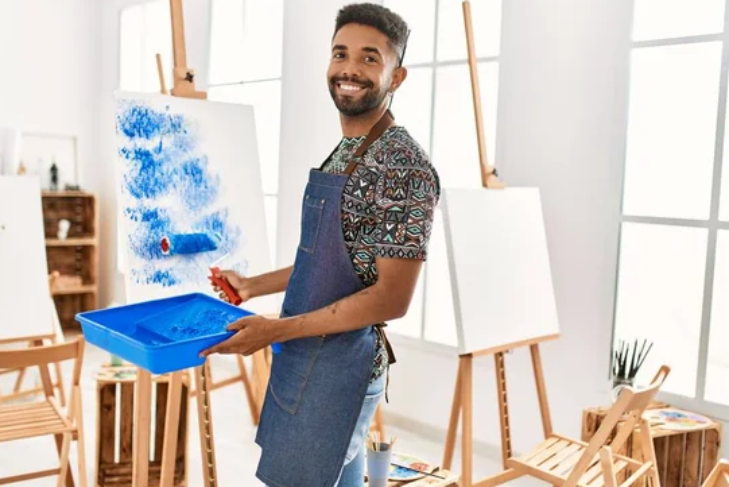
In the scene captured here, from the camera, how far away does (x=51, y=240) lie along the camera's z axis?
595 centimetres

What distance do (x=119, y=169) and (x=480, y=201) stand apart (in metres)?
1.36

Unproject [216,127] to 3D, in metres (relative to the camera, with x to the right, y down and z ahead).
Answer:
(-0.55, -0.43, 2.65)

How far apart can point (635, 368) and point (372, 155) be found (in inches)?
70.4

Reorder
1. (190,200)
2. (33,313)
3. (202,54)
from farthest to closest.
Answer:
(202,54), (33,313), (190,200)

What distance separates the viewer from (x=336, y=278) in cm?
155

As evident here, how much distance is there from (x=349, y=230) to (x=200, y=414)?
93 centimetres

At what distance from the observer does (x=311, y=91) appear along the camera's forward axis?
14.8ft

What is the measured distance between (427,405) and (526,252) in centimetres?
127

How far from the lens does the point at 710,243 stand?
2.94 m

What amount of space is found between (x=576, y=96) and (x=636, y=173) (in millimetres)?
441

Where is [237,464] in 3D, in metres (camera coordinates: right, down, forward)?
(-0.62, 1.08, 3.52)

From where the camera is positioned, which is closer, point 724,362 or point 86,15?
point 724,362

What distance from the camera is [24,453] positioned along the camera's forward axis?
11.6 feet

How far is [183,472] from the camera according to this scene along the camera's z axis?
10.7 ft

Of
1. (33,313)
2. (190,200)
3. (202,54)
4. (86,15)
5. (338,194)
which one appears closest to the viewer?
(338,194)

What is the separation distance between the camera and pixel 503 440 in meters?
2.86

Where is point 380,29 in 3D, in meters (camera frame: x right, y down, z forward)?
(0.04, -0.47, 1.57)

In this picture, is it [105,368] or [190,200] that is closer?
[190,200]

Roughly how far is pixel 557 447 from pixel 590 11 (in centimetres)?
188

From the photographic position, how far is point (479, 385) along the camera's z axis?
364 cm

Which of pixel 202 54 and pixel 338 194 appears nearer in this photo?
pixel 338 194

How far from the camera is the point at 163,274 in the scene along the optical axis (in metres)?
2.44
